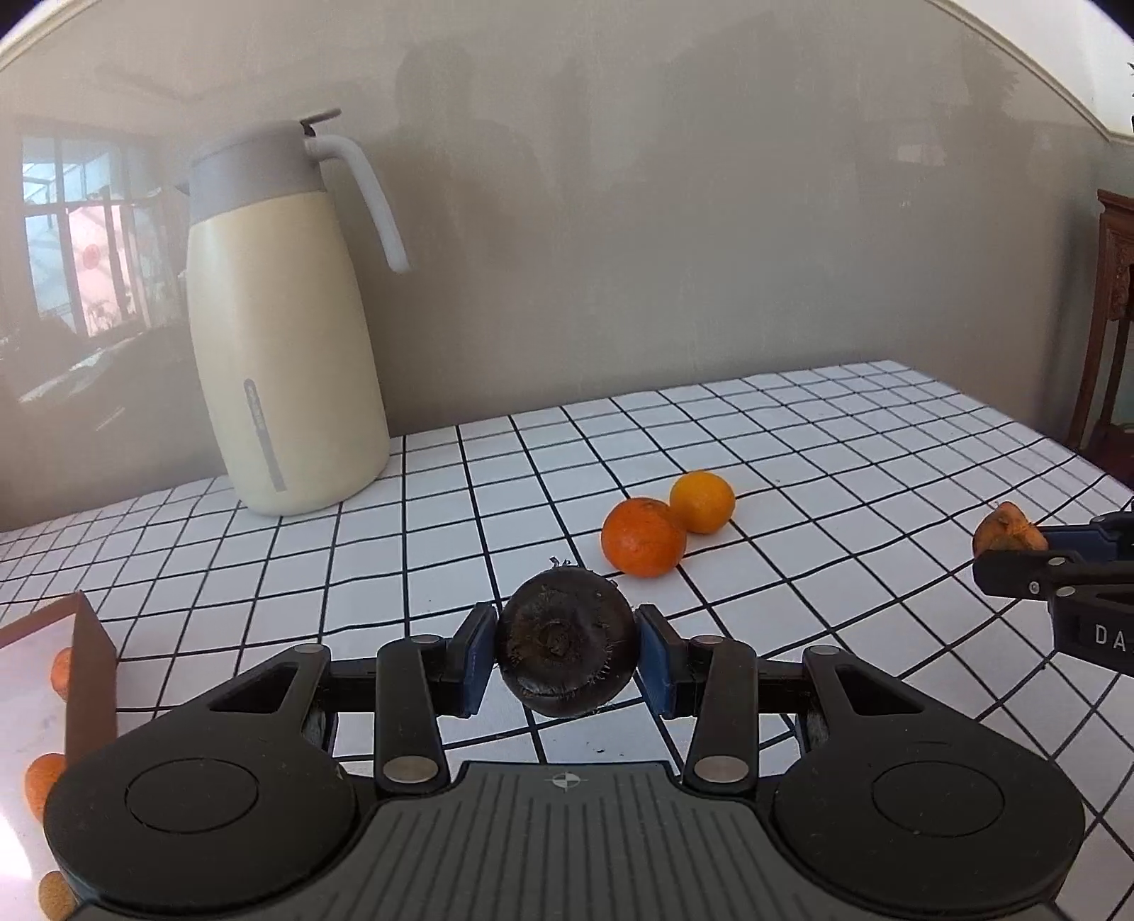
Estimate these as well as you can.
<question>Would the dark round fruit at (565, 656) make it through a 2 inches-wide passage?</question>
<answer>yes</answer>
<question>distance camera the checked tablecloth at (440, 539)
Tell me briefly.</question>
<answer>Estimated at 12.3 inches.</answer>
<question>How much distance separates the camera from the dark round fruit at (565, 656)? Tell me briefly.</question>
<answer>5.2 inches, roughly.</answer>
